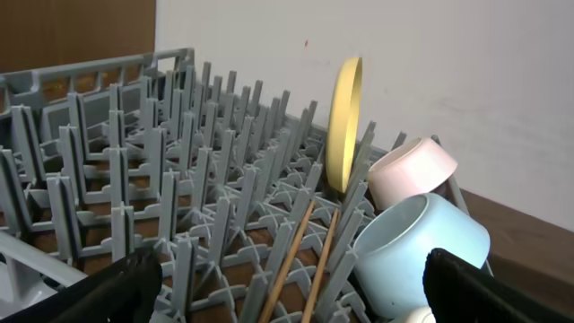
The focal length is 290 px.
### How far from the tips of my gripper is the light blue bowl seen at (423, 224)? A rough figure will do. Don't use digits.
sixteen centimetres

### Check whether the pinkish-white bowl seen at (417, 166) sits less than 60 centimetres away from the jaw tips. (yes/no)
yes

